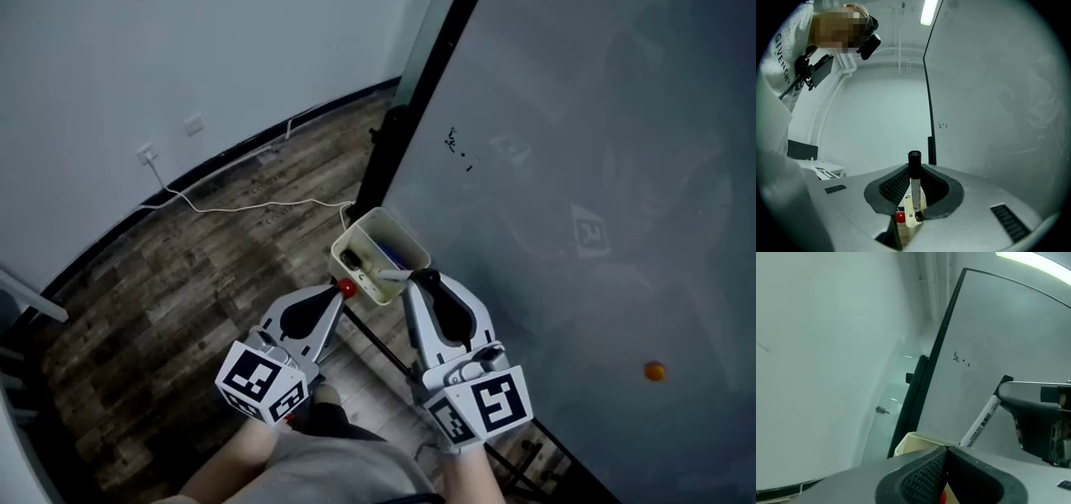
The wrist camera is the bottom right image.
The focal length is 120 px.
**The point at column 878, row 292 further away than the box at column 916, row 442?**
yes

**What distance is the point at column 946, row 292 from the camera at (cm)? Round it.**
235 centimeters

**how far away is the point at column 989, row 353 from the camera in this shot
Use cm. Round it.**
28 centimeters

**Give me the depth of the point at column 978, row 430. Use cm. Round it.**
14 centimeters

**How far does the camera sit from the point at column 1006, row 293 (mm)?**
374 millimeters

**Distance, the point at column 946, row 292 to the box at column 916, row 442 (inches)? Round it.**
118 inches

